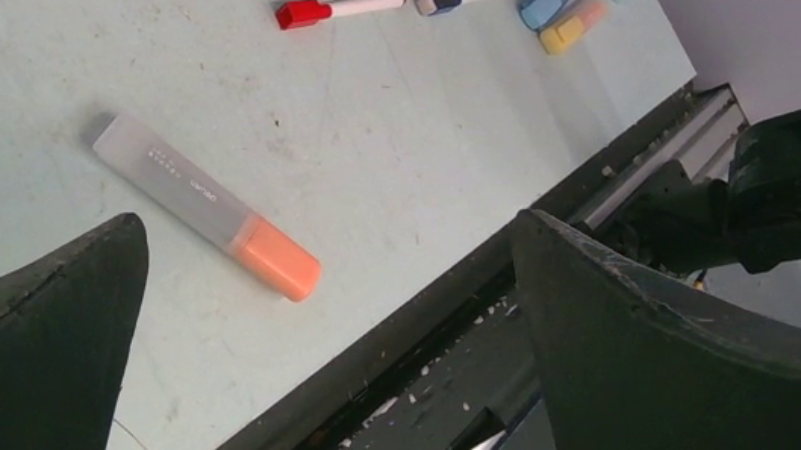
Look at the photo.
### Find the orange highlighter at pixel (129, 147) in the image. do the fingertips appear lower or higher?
lower

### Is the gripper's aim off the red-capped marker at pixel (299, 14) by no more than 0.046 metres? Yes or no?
no

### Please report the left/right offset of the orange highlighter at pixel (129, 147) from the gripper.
0.086 metres left

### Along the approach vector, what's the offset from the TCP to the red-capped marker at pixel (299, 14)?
~0.208 metres

